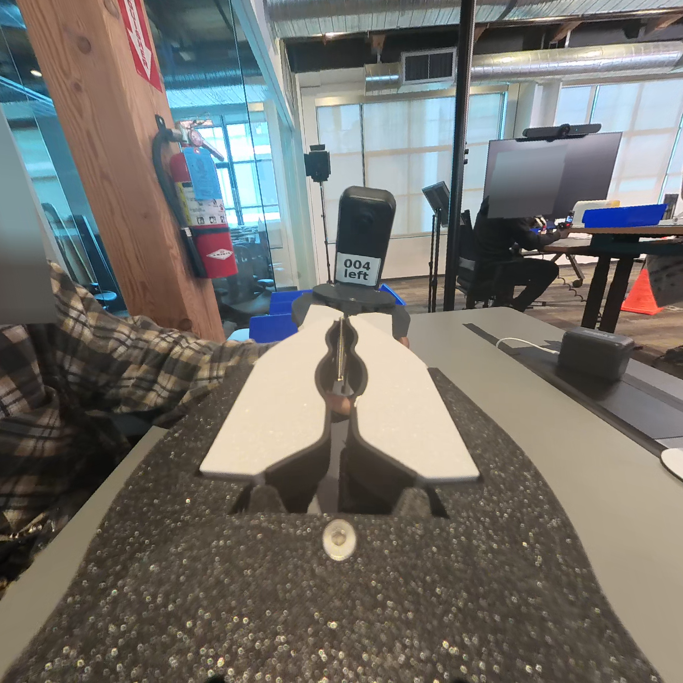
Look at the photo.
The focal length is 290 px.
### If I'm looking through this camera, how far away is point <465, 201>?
The camera is 4780 millimeters from point <465, 201>.

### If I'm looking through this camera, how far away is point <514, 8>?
Roughly 2545 millimeters from the viewpoint.

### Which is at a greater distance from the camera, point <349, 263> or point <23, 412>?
Point <23, 412> is farther.

